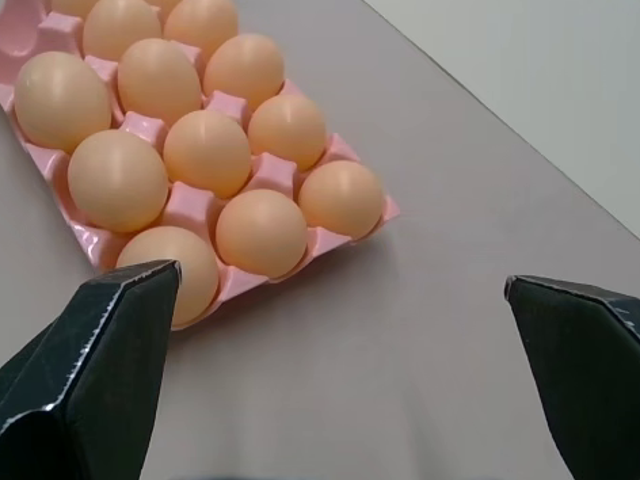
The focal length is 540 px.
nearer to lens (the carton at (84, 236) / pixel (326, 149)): carton at (84, 236)
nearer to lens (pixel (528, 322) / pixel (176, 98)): pixel (528, 322)
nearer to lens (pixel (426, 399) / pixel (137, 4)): pixel (426, 399)
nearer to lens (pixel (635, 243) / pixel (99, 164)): pixel (99, 164)
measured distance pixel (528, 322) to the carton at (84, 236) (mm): 172
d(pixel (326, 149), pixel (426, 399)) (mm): 131
